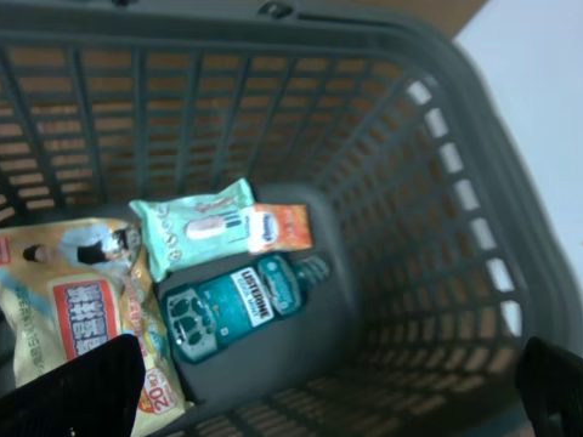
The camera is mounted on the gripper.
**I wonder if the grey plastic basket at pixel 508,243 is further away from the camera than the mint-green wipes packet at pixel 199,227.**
nope

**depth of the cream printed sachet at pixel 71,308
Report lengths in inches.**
13 inches

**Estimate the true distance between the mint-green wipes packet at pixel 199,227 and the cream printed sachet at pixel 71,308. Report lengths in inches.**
5 inches

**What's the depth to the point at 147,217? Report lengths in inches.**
16 inches

